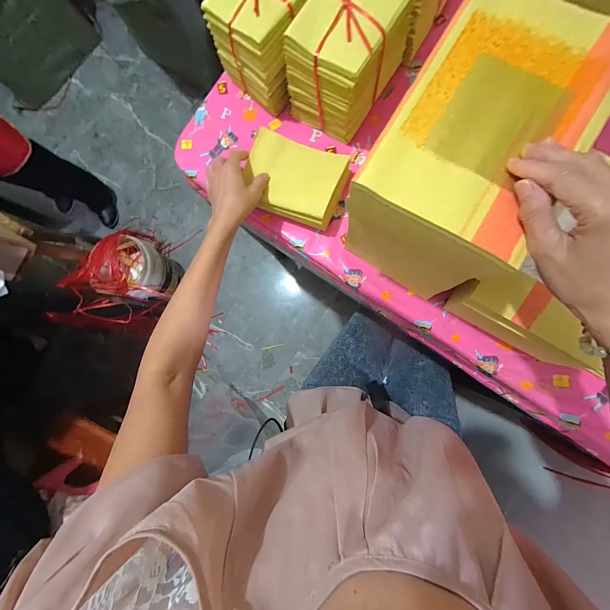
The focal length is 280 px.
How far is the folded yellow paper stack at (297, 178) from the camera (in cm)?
46.3
